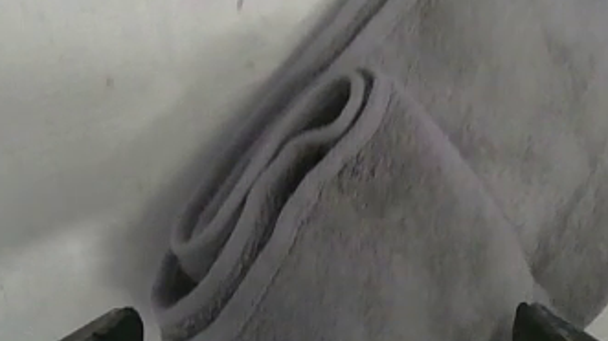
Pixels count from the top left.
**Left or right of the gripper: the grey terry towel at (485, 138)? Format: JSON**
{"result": "right"}

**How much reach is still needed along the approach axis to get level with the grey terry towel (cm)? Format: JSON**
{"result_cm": 12}

